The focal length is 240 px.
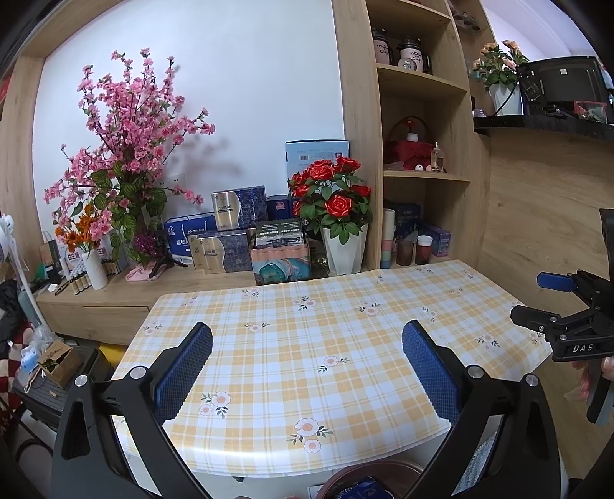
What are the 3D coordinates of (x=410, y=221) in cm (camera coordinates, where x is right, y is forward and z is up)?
(51.1, 106.3, 16.5)

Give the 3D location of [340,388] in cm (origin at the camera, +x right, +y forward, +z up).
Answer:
(6.7, 39.2, -25.1)

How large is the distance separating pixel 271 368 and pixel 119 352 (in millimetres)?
972

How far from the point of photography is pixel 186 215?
1.03m

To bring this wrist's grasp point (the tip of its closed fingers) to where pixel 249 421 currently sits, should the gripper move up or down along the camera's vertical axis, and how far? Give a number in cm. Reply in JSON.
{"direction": "down", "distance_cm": 25.4}

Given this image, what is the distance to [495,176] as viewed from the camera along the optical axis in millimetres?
689

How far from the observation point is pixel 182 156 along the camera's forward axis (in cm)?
93.0

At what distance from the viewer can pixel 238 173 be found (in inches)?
39.21

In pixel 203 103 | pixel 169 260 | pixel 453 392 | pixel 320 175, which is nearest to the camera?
pixel 453 392

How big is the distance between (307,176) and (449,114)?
69.4 centimetres

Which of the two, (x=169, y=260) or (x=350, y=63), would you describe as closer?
(x=350, y=63)

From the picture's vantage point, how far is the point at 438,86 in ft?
2.01

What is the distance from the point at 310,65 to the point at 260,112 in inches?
13.04

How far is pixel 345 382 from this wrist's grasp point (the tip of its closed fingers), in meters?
0.35

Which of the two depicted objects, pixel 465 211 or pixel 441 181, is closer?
pixel 465 211

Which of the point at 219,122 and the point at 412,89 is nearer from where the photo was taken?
the point at 412,89

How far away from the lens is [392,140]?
2.893 feet

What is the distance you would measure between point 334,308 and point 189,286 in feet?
1.90

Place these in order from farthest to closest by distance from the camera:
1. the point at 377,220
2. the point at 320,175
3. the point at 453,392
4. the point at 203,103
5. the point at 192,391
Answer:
1. the point at 203,103
2. the point at 377,220
3. the point at 320,175
4. the point at 192,391
5. the point at 453,392

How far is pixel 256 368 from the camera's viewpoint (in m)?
0.45

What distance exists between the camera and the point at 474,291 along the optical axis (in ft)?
2.08

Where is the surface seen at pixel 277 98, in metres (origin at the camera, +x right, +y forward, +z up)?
(-0.125, 0.882, 0.696)

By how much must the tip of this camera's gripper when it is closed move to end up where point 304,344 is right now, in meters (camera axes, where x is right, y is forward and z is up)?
(-0.002, 0.386, -0.169)

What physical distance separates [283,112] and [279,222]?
0.51 m

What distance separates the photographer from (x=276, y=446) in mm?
282

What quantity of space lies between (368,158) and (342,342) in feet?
1.97

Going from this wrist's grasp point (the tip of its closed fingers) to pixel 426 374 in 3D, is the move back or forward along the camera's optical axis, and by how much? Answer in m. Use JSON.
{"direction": "back", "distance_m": 0.047}
